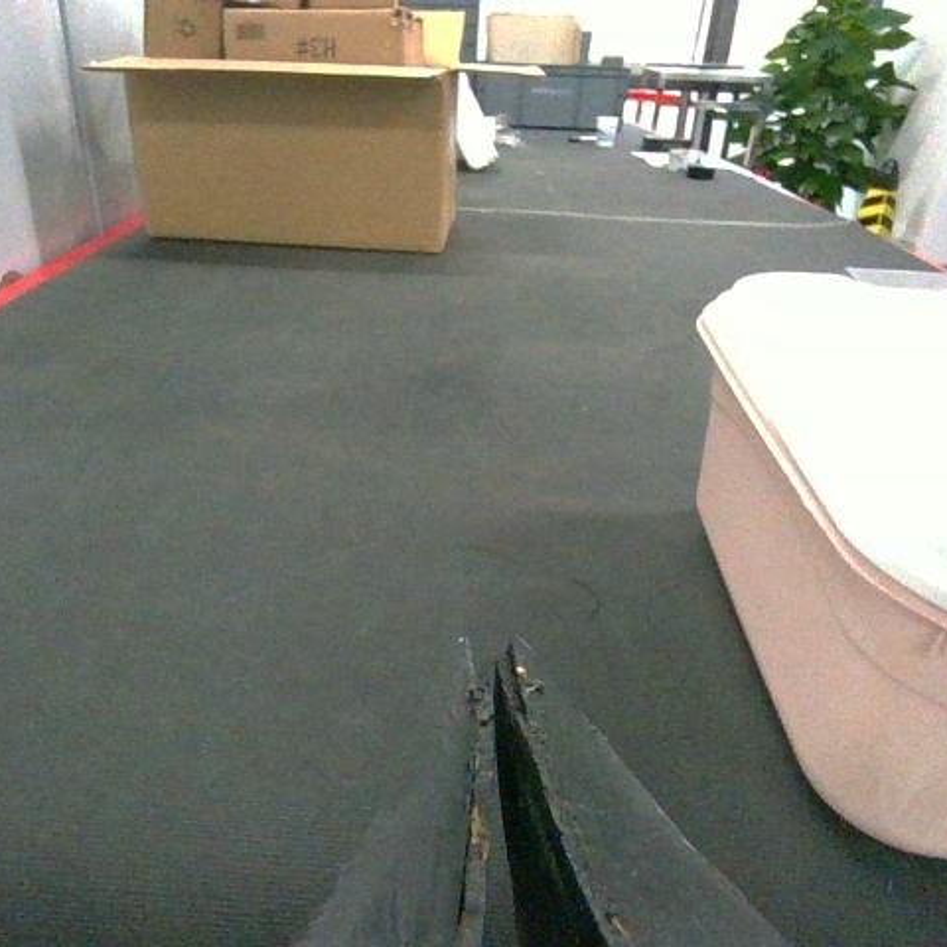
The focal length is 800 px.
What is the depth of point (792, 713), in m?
0.357
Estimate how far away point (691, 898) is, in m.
0.062
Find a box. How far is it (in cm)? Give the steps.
Pixel: (352, 38)
Opposite edges: (225, 36), (421, 36)
Size in the image = 421 - 225 = 196 px
Physical size: about 27.1 cm
Depth = focal length * physical size / size in the image = 800 * 27.1 / 196 = 110.6 cm
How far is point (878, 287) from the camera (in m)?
0.463
